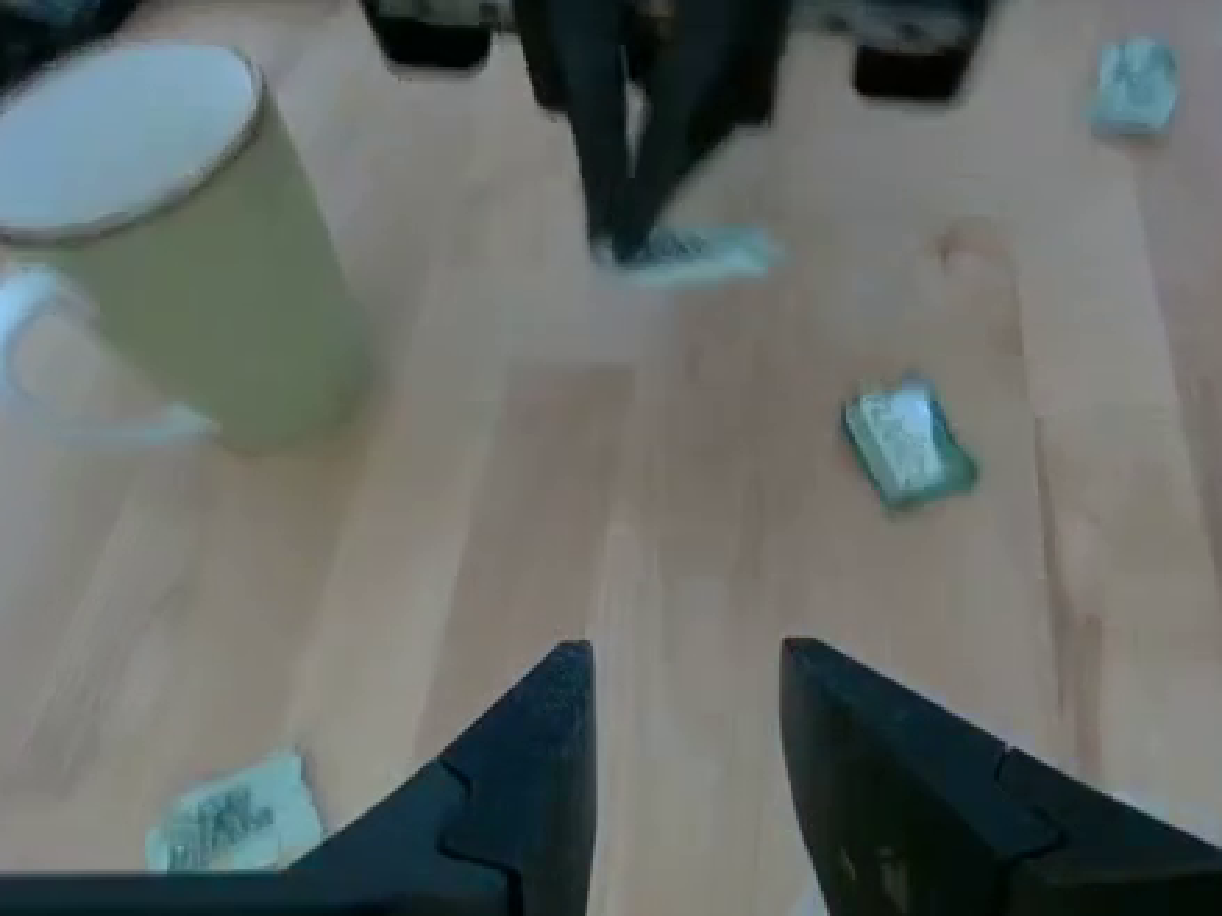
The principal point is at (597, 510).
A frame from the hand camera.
Q1. Provide the 3D position vector of the white mug in the camera's frame, axes x right, y down, z forward, in centimetres.
A1. (-13.2, -9.3, 25.5)

Q2. Could you estimate the x, y, z coordinates of the pale green packet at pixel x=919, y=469 relative to the camera? I'd like them in centimetres, and the axes are x right, y down, z forward.
A2. (10.5, -1.4, 29.4)

